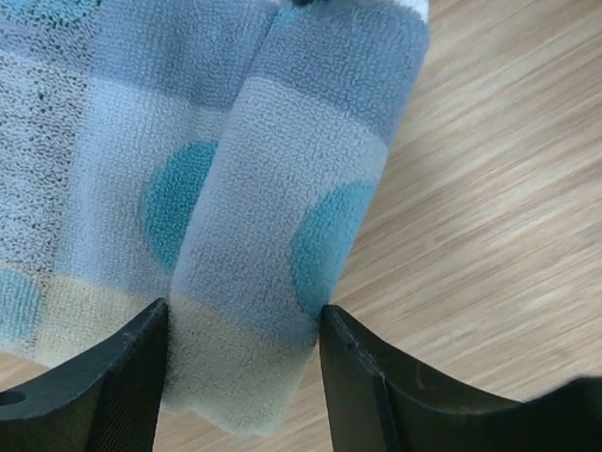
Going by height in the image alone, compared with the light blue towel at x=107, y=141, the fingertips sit lower.
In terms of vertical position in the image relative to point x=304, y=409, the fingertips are further up.
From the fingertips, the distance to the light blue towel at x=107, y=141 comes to 0.069 m.
